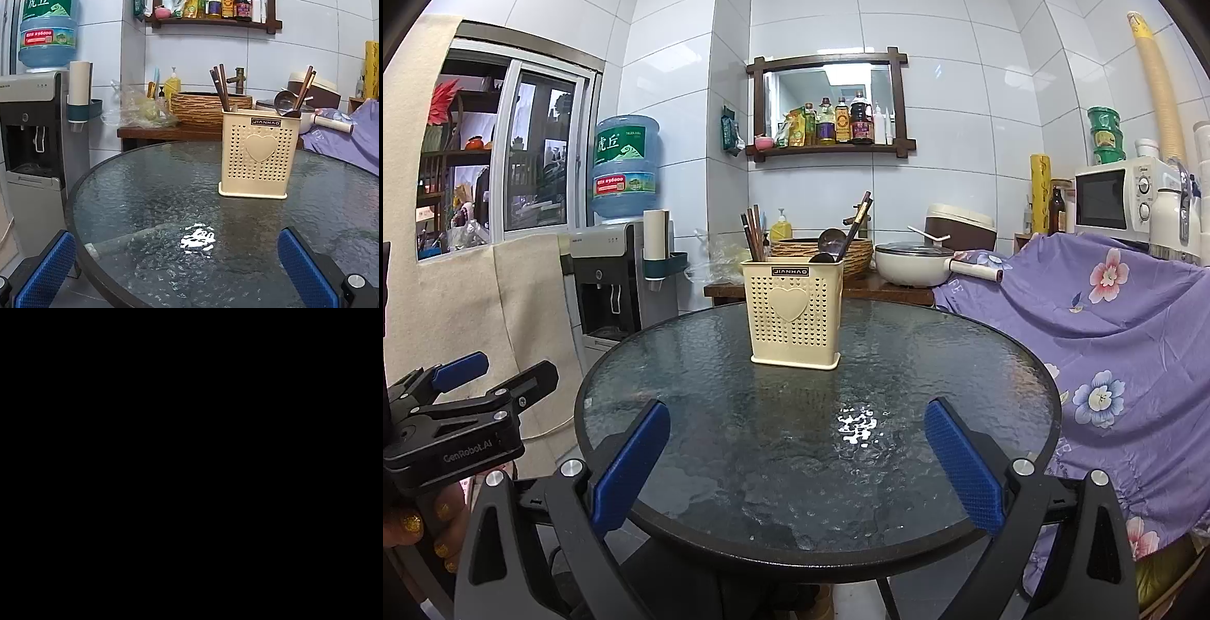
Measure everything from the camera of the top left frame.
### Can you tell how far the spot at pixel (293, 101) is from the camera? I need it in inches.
It's 17.7 inches away.

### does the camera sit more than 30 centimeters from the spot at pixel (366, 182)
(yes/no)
Yes.

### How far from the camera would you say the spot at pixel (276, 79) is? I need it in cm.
136.7 centimeters from the camera.

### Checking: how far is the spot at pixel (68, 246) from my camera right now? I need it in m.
Roughly 0.100 meters.

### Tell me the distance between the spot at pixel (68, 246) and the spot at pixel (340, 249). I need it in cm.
Close to 35.4 centimeters.

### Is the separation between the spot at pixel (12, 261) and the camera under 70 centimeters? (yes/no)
No.

